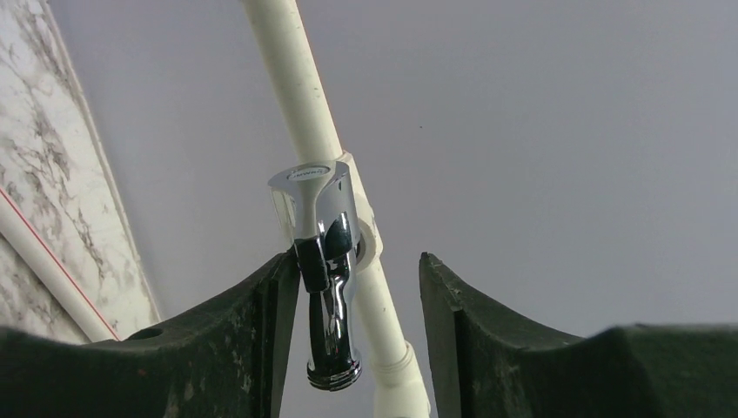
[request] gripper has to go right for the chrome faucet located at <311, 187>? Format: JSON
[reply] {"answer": false}
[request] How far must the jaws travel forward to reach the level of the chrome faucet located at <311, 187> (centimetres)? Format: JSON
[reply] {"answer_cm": 0.6}
